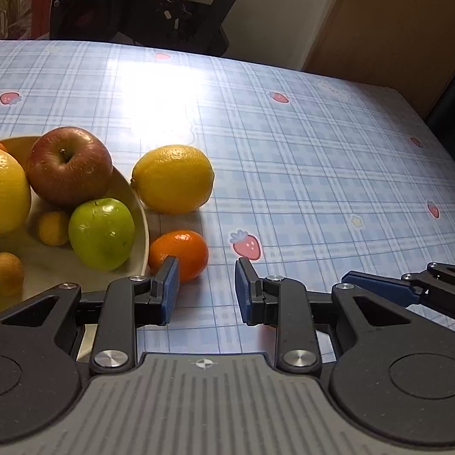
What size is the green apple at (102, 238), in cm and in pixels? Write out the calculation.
Physical size ≈ 4.9 cm
Edge pixels: (92, 200), (112, 270)
Size in pixels = sqrt((112 - 92)^2 + (270 - 200)^2) = 73 px
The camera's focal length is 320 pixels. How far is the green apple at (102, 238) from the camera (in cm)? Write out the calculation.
Depth = focal length * physical size / size in pixels = 320 * 4.9 / 73 = 21.5 cm
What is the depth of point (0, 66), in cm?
34.7
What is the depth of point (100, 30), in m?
1.035
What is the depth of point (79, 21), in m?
1.016
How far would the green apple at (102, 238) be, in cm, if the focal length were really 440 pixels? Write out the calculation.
Depth = focal length * physical size / size in pixels = 440 * 4.9 / 73 = 29.5 cm
